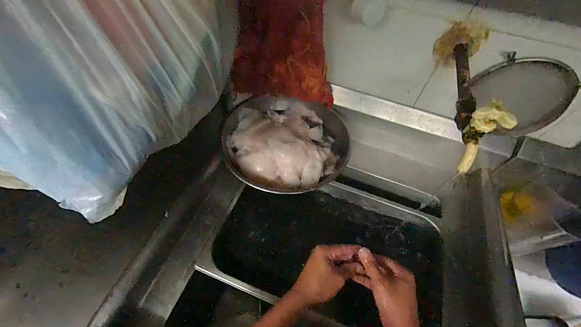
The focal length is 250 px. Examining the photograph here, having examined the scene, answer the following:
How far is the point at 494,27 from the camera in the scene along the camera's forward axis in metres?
0.47

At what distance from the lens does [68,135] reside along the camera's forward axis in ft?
0.59

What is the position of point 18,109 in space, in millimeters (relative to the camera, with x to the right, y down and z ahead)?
(-170, -34, 155)

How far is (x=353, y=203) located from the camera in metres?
0.69

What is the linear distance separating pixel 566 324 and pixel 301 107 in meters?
0.91

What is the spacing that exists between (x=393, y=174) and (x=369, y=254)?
0.39 meters

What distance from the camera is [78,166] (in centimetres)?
19.0

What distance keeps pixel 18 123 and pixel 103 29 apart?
8.2 centimetres

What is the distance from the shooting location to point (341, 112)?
69.2 cm

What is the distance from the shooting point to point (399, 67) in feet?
2.00

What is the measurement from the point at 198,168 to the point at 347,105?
423mm

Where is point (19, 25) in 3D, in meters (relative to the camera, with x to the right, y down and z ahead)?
(-0.163, -0.083, 0.149)

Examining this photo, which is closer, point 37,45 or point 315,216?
point 37,45

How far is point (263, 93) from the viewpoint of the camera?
0.67 meters

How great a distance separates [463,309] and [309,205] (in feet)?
1.27

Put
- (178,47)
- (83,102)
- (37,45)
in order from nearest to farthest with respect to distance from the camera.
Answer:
(37,45) < (83,102) < (178,47)

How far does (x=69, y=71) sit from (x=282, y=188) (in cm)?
44.5

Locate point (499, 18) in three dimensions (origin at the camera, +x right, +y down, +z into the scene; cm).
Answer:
(39.0, -27.0, 46.3)

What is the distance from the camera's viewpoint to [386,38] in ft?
1.92

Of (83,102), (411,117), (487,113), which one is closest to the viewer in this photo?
(83,102)

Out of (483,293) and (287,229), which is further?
(287,229)

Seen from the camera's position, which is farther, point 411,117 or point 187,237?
point 411,117

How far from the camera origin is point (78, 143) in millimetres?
186
